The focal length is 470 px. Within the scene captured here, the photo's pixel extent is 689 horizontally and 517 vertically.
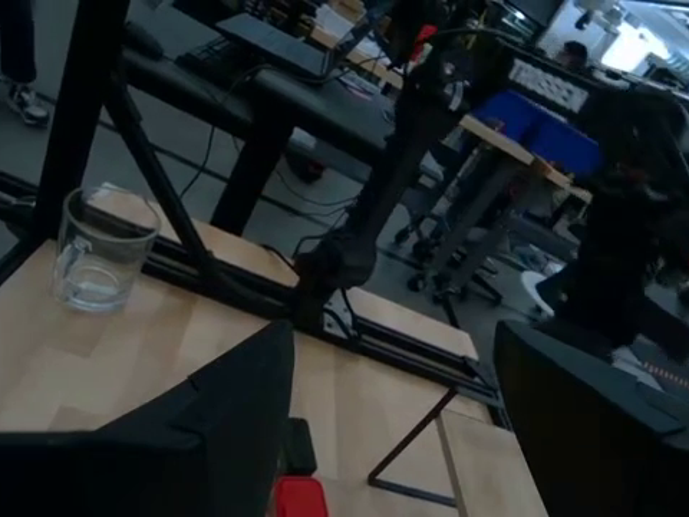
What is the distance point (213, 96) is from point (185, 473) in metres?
1.008

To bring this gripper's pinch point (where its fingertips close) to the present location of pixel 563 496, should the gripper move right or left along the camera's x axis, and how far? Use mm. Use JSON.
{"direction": "right", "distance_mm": 25}

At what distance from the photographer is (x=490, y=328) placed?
2909 millimetres

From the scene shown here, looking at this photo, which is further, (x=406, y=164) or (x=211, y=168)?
(x=211, y=168)

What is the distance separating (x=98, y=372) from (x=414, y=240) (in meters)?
2.972

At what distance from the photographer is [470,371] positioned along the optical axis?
2.751ft

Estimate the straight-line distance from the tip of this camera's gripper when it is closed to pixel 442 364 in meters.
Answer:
0.745

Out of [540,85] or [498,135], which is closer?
[540,85]

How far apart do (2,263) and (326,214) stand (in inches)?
95.36

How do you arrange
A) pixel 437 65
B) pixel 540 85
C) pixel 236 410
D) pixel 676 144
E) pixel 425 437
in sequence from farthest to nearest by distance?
pixel 425 437 > pixel 437 65 > pixel 540 85 > pixel 676 144 > pixel 236 410

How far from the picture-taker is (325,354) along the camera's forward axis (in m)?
0.705

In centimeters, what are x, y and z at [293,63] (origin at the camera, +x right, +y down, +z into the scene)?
(-11.3, -43.0, 103.4)

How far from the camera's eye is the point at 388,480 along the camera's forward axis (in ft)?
1.883

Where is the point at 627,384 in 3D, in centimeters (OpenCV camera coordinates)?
(4.5, 2.0, 7.3)

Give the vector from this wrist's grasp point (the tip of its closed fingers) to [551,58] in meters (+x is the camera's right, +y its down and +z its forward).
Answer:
(0.192, -0.216, 0.345)

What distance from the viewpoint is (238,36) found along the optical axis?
1.012 meters

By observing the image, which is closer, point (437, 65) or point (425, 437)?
point (437, 65)

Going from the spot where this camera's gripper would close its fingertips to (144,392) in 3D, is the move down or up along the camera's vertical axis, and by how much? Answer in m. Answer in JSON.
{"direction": "down", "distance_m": 0.127}

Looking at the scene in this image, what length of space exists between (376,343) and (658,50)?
18.034 ft

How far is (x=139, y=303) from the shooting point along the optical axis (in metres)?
0.603

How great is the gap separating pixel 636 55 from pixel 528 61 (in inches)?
218.01

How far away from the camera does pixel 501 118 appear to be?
8.133 feet

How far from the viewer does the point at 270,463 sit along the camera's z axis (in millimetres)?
88

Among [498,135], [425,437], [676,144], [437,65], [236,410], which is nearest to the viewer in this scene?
[236,410]

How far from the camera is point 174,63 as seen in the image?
3.194ft

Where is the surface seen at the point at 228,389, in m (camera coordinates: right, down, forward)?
(-0.018, 0.020, 0.071)

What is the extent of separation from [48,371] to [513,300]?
324.7cm
